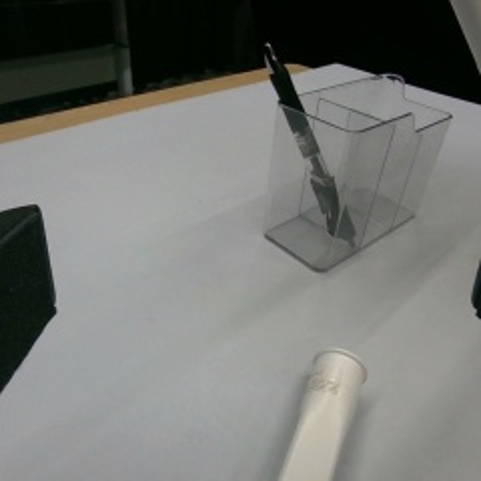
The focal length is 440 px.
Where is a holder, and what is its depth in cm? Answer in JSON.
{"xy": [379, 171], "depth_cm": 27.8}
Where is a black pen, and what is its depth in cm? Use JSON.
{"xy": [305, 151], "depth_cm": 26.5}
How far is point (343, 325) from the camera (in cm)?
26.1
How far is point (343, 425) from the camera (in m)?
0.19
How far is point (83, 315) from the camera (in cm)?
25.6
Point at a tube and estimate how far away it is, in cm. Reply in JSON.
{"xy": [323, 415], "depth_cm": 18.7}
